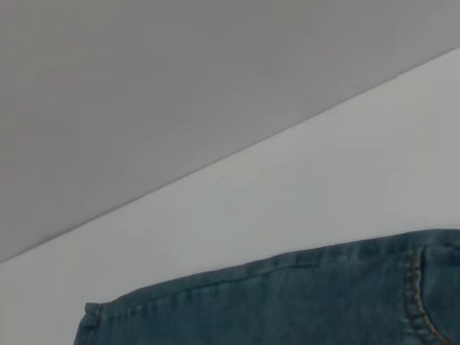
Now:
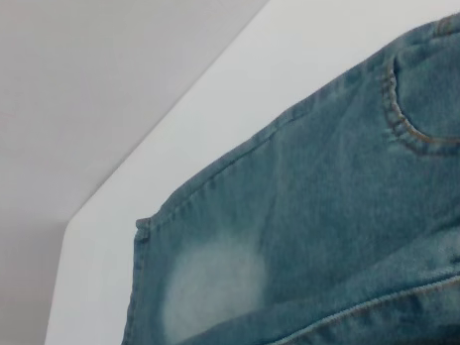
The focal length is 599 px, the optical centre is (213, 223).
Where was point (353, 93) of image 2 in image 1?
[370, 268]
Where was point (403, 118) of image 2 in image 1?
[423, 314]
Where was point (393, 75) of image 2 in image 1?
[418, 268]
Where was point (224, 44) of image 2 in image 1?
[223, 157]
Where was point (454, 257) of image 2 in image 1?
out of view
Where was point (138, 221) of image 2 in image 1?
[87, 305]
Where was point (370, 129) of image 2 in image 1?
[384, 310]
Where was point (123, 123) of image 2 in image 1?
[93, 196]
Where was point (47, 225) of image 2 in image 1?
out of view
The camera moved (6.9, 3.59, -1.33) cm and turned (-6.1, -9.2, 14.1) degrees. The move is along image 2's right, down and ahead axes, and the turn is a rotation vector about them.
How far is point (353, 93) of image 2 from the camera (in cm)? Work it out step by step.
Match in image 1: (370, 268)
Lens distortion: small
Without the rotation = (370, 268) rotated by (6.1, 9.2, -14.1) degrees = (476, 151)
Disparity in x = 476 - 353 = 123 px
Pixels from centre = 476 - 213 = 263 px
Depth = (focal length * move right - pixels from centre * move ahead) / disparity = (599 * 6.9 - 263 * (-1.33)) / 123 = (4133.1 - (-349.79)) / 123 = 4482.89 / 123 = 36.4 cm
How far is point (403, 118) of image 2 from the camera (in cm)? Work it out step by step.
Match in image 1: (423, 314)
Lens distortion: small
Without the rotation = (423, 314) rotated by (6.1, 9.2, -14.1) degrees = (545, 185)
Disparity in x = 545 - 403 = 142 px
Pixels from centre = 545 - 213 = 332 px
Depth = (focal length * move right - pixels from centre * move ahead) / disparity = (599 * 6.9 - 332 * (-1.33)) / 142 = (4133.1 - (-441.56)) / 142 = 4574.66 / 142 = 32.2 cm
